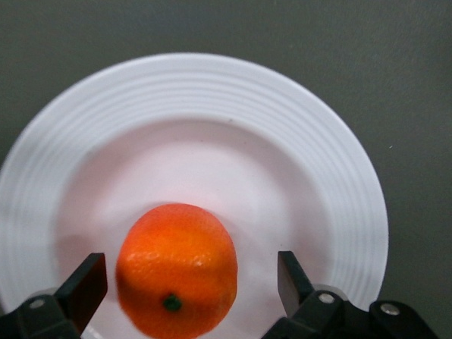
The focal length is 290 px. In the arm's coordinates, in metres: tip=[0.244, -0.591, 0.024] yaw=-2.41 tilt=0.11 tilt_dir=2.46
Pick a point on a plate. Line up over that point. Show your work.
Plate: at (194, 81)
Going straight down, the gripper lands at: (193, 271)
Gap right in the image: about 0.003 m
Gap up in the image: about 0.104 m
Image right, in the arm's axes = (cos(yaw), sin(yaw)) = (cos(-2.41), sin(-2.41)) = (-0.744, -0.668)
Image up, in the arm's axes = (-sin(yaw), cos(yaw)) = (0.668, -0.744)
Move = gap right * image right + gap up * image up = 0.003 * (-0.744, -0.668) + 0.104 * (0.668, -0.744) = (0.067, -0.079) m
New position = tip + move = (0.244, -0.591) + (0.067, -0.079) = (0.311, -0.670) m
Length of the move = sqrt(0.067^2 + (-0.079)^2) = 0.104 m
Lined up before the move (within 0.02 m)? 0.104 >= 0.02, so no
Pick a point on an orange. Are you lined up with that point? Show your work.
Orange: at (177, 267)
Going straight down, the gripper lands at: (193, 271)
Gap right in the image: about -0.005 m
Gap up in the image: about 0.018 m
Image right, in the arm's axes = (cos(yaw), sin(yaw)) = (cos(-2.41), sin(-2.41)) = (-0.744, -0.668)
Image up, in the arm's axes = (-sin(yaw), cos(yaw)) = (0.668, -0.744)
Move = gap right * image right + gap up * image up = -0.005 * (-0.744, -0.668) + 0.018 * (0.668, -0.744) = (0.016, -0.010) m
New position = tip + move = (0.244, -0.591) + (0.016, -0.010) = (0.260, -0.601) m
Length of the move = sqrt(0.016^2 + (-0.010)^2) = 0.019 m
Lined up (within 0.02 m)? 0.019 < 0.02, so yes
